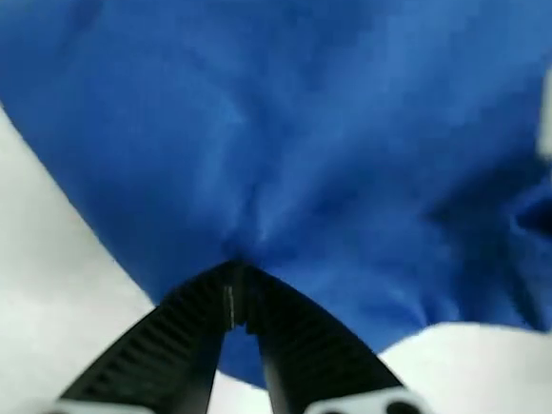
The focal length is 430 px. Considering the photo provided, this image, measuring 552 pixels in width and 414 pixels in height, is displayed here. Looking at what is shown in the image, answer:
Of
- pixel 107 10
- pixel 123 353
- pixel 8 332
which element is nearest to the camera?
pixel 123 353

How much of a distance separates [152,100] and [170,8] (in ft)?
0.081

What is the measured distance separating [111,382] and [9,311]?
0.313 ft

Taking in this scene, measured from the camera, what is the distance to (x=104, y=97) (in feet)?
0.396

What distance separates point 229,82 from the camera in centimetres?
12.1

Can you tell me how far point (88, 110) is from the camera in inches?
4.80

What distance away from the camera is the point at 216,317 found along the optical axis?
109 millimetres

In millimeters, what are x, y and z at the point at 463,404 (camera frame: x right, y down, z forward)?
(80, 85, 185)

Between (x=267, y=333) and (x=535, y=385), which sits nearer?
(x=267, y=333)

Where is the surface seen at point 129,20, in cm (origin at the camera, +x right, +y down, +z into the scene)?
(-3.8, -4.9, 11.3)

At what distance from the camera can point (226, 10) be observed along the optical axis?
0.114 m

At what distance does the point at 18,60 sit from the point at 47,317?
0.296ft

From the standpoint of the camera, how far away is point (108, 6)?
0.112 m

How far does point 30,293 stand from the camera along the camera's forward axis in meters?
0.150

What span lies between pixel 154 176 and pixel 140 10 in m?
0.046

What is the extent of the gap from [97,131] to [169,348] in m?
0.068

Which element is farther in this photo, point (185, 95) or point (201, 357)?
point (185, 95)

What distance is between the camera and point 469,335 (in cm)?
16.8

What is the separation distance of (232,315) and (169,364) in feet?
0.107

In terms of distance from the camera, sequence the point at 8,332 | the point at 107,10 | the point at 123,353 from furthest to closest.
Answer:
the point at 8,332
the point at 107,10
the point at 123,353

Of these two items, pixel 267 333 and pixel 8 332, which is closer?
pixel 267 333

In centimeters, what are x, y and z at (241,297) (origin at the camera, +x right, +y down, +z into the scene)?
(-1.0, 2.5, 12.0)

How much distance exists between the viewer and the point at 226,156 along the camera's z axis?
0.423 ft
